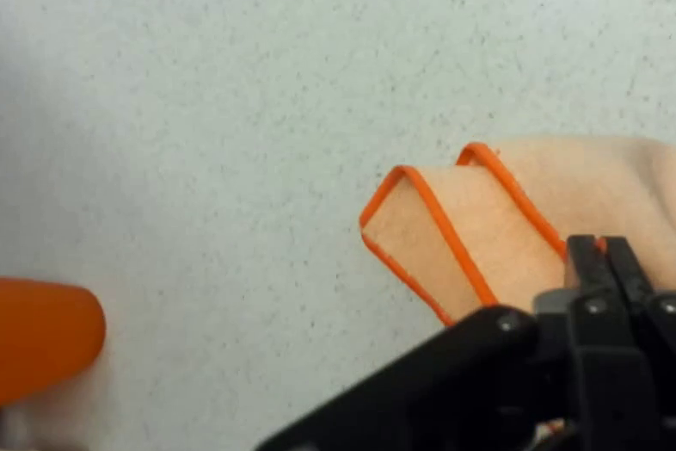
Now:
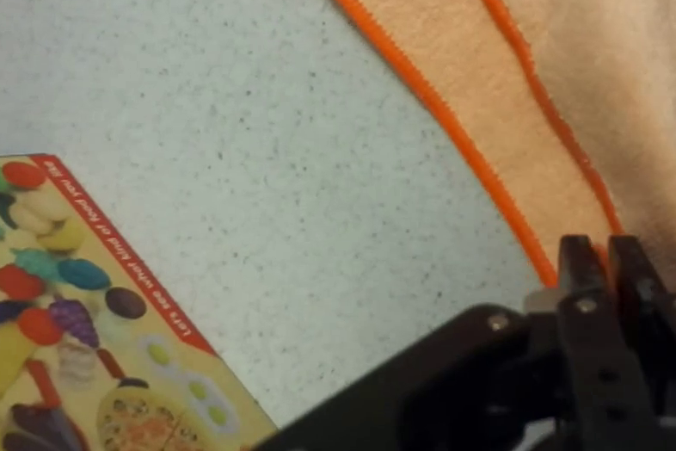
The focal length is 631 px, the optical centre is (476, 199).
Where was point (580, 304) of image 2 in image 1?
on the gripper
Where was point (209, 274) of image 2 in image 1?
out of view
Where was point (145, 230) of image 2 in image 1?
out of view
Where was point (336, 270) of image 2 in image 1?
out of view
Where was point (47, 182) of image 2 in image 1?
out of view
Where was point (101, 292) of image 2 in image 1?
out of view
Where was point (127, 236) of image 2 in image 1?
out of view
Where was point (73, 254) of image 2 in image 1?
out of view
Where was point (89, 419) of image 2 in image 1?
out of view
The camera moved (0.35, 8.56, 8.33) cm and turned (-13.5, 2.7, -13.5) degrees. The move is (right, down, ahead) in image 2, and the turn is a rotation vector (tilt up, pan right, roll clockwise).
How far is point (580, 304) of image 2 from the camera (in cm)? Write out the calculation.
Match in image 1: it moves with the camera, so can't triangulate
Depth by eye ≈ 12.8 cm
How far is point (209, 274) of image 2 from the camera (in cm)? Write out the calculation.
Match in image 1: out of view, so can't triangulate
Depth by eye ≈ 26.2 cm
